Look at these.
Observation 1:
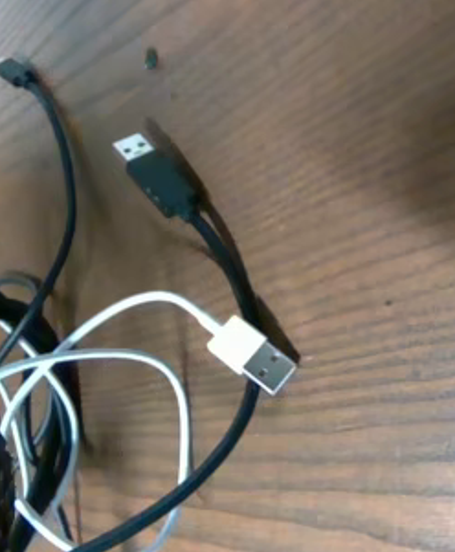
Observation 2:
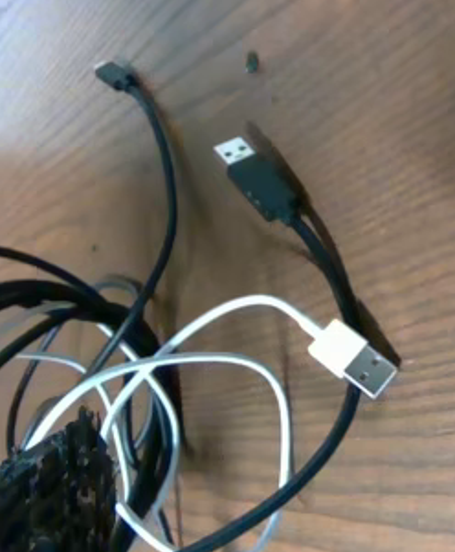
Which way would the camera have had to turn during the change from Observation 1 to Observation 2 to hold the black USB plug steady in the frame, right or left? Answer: Right
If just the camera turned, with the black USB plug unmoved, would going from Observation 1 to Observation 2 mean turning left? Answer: Yes
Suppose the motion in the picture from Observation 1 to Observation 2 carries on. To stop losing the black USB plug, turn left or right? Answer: Right
